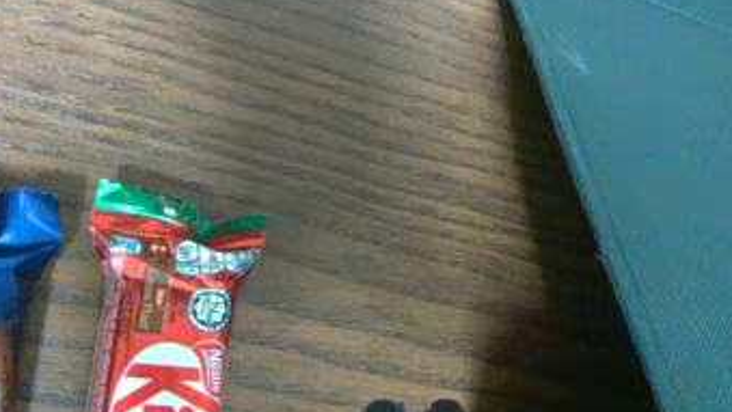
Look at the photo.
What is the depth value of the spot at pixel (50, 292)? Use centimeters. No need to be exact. 16 centimeters
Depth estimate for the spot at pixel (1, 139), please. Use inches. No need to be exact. 6 inches
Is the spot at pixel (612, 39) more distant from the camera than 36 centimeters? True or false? false
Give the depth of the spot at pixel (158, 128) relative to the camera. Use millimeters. 179 millimeters
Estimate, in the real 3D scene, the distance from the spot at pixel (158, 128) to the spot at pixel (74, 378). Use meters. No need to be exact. 0.06 meters
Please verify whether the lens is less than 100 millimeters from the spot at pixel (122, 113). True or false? false
